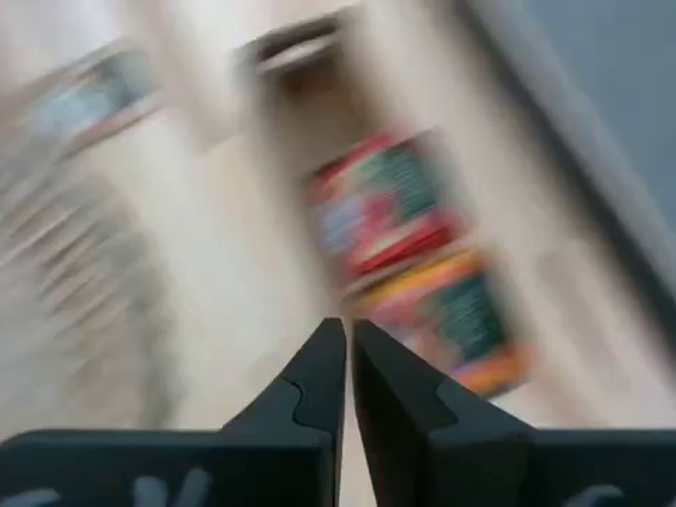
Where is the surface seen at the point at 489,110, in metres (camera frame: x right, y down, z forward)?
(0.112, -0.106, 0.350)

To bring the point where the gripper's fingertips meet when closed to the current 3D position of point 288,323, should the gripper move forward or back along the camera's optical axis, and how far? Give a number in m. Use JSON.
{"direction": "forward", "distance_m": 0.185}

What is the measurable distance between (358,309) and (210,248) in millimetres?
108

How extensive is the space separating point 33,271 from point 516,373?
29.7cm

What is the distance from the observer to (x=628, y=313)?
1.057 feet

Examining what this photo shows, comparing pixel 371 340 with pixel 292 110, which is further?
pixel 292 110

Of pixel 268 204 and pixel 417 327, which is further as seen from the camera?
pixel 268 204

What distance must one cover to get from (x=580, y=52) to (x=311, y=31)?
0.712 feet

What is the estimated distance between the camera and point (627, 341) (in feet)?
1.04

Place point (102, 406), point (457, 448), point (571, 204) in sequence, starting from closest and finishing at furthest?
point (457, 448)
point (102, 406)
point (571, 204)

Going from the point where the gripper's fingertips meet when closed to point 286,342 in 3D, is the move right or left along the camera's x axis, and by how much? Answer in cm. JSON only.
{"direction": "left", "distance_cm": 3.5}

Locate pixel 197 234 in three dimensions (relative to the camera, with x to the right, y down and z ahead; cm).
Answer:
(-9.5, -1.3, 30.2)

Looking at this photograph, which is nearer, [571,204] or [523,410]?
[523,410]

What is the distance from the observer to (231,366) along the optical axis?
0.28 meters

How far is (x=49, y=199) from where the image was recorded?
0.969 ft

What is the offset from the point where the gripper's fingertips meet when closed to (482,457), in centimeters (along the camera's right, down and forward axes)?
(1.2, 0.0, -6.5)

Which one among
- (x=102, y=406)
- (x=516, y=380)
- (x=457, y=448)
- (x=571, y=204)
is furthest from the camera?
(x=571, y=204)

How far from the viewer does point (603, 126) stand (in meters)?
0.35

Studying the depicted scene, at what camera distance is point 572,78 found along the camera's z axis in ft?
1.18

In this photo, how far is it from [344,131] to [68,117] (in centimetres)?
19.8

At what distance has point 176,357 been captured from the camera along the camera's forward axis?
28.1 cm

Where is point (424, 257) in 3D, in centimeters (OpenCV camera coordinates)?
(4.7, 0.2, 25.8)

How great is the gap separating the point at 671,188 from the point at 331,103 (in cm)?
25.3

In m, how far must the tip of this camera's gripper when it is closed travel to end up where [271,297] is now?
0.19

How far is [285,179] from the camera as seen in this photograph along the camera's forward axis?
1.046ft

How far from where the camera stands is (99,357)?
27.5 cm

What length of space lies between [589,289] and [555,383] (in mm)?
70
